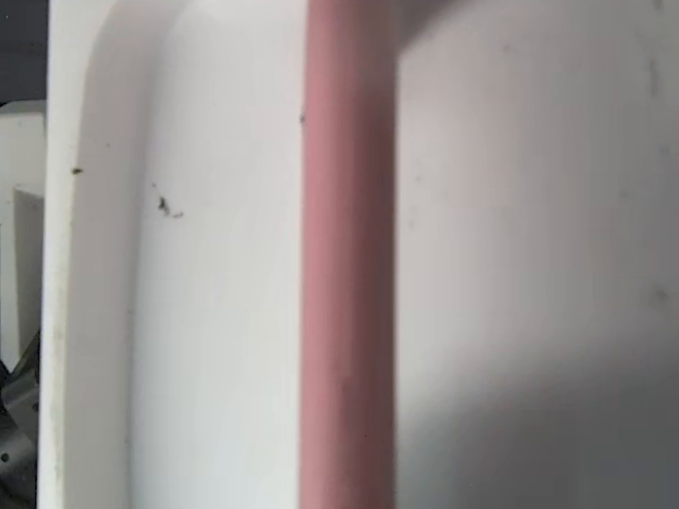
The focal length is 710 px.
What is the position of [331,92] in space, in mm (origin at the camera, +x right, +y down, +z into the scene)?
(-1, -13, 59)

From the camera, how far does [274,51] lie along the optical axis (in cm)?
10.7

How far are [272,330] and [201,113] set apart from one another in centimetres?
3.7

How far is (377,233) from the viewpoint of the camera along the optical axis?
2.36 inches

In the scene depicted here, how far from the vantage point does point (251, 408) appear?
112mm

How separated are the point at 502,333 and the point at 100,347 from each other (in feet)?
0.248

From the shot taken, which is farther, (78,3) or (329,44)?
(78,3)

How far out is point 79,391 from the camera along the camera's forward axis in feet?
0.420

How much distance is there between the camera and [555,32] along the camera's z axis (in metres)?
0.076

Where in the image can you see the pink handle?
(347, 222)

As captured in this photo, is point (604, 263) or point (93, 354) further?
point (93, 354)

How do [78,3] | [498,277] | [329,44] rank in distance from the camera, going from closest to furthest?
[329,44], [498,277], [78,3]

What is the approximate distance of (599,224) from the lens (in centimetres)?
7.7

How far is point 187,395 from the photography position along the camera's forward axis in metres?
0.123

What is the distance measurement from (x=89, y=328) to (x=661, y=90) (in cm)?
10.0

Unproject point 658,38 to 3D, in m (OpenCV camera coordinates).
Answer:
(0.033, -0.021, 0.071)

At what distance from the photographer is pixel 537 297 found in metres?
0.082
